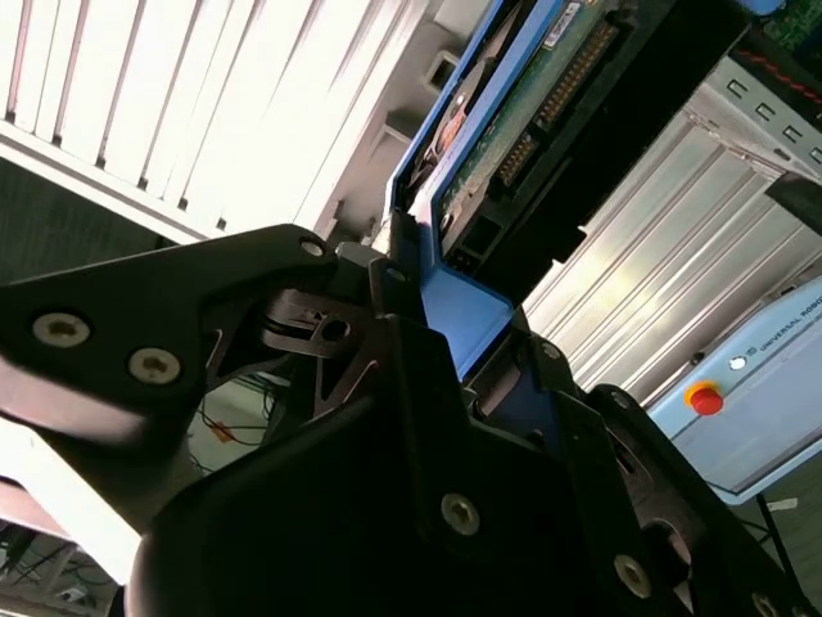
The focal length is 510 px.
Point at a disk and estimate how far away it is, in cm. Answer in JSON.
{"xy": [514, 116], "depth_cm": 12.9}
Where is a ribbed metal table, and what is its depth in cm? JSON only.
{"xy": [194, 90], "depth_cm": 42.9}
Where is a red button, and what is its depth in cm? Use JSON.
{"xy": [705, 400], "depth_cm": 52.2}
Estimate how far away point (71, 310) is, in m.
0.070
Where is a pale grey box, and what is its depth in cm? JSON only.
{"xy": [771, 426], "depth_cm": 57.8}
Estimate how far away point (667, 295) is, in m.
0.525
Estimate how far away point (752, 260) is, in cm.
50.2
